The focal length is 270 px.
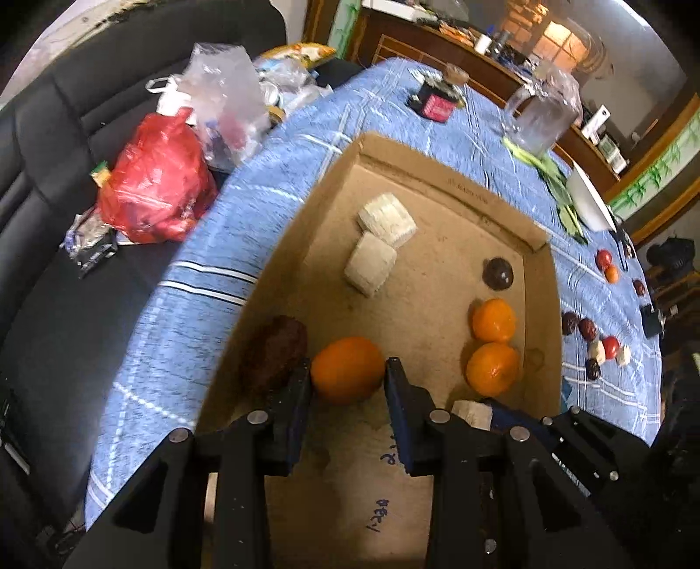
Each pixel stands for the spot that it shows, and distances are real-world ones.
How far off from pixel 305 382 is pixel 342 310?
6.4 cm

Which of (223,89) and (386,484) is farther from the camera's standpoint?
(223,89)

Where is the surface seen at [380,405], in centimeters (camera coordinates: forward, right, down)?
(14.0, 1.8, 6.1)

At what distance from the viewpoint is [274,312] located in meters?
0.14

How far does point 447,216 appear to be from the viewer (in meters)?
0.22

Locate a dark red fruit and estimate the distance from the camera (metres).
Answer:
(275, 350), 0.118 metres

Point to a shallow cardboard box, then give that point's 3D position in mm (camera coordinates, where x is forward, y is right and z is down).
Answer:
[437,175], at (200, 74, -100)

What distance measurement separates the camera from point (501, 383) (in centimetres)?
13.9

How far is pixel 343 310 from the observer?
0.16m

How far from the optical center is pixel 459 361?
16.4 centimetres

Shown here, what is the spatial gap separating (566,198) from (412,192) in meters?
0.34

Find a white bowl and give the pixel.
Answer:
[590,205]

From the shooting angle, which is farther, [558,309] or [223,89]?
[223,89]

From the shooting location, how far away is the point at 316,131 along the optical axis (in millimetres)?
205

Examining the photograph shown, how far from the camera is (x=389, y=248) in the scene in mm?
146

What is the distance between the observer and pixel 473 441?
6.3cm

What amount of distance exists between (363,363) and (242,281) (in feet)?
0.27

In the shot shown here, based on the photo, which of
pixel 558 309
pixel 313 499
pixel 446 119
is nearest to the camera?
pixel 313 499

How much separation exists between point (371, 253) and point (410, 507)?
151mm

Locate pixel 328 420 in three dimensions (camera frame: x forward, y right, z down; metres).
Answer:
(0.131, -0.011, 0.066)
